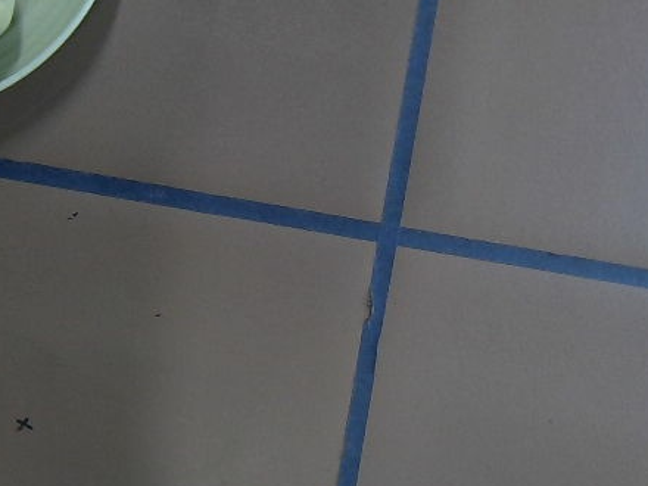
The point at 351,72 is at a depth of 14.3 in.
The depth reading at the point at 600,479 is 14.6 in.
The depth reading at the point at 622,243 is 15.0 in.
